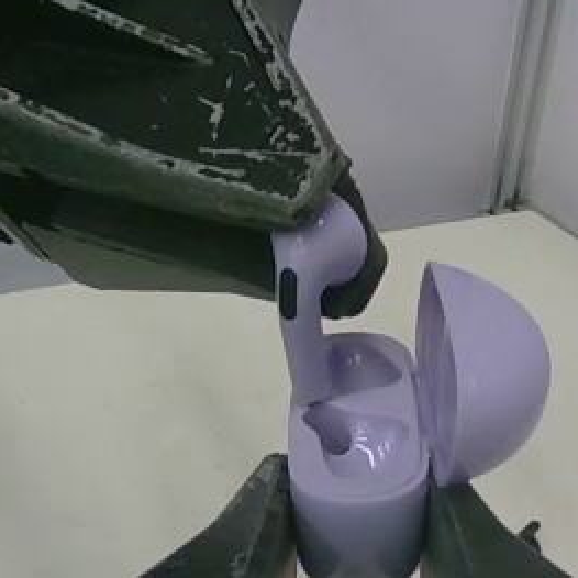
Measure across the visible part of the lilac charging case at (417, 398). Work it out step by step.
Real span: about 4.7 cm
Endpoints: (300, 536), (507, 294)
Span in the image = sqrt((507 - 300)^2 + (536 - 294)^2) = 318 px
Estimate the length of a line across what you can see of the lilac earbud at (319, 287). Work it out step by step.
Real span: about 3.0 cm
Endpoints: (319, 212), (319, 401)
Span in the image = 401 - 212 = 189 px
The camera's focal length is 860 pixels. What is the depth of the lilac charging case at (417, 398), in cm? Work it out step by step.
Distance from the camera = focal length * real span / span in the image = 860 * 4.7 / 318 = 12.7 cm
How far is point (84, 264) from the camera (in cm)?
17.1
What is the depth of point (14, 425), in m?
0.536
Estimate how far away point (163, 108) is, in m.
0.131
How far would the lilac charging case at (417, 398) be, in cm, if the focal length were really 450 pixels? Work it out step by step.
Distance from the camera = focal length * real span / span in the image = 450 * 4.7 / 318 = 6.7 cm
